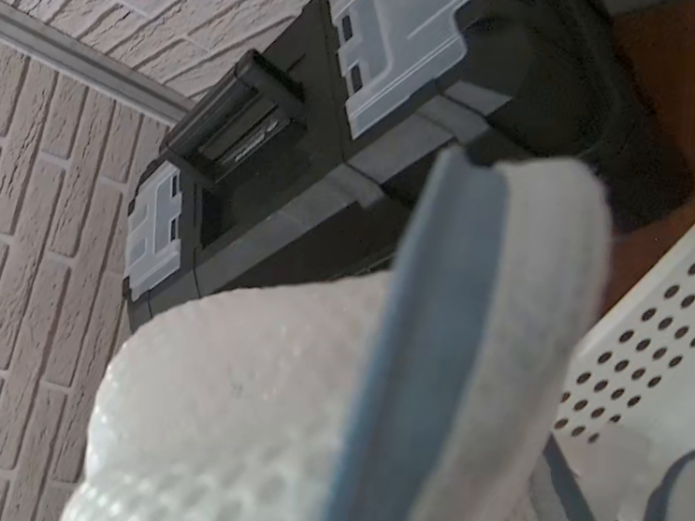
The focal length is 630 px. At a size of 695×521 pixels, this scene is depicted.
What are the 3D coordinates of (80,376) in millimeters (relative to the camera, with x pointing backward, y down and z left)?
(-807, 152, 353)

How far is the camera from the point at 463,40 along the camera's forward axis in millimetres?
398

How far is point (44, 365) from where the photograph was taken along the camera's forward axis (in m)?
0.770

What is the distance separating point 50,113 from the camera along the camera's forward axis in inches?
31.29

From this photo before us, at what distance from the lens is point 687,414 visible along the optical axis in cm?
44.8

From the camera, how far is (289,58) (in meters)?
0.517

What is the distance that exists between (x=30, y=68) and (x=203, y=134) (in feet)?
1.417

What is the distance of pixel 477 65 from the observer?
39.1 centimetres

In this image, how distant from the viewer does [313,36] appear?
504 millimetres

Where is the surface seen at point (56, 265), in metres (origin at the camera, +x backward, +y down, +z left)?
(-0.790, 0.009, 0.384)

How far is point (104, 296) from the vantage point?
2.753ft

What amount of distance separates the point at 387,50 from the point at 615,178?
14.1 centimetres

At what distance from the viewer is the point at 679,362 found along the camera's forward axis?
0.450 m

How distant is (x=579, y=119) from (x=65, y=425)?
0.675 metres

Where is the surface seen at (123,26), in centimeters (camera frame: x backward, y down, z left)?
(-74.3, -27.6, 27.2)
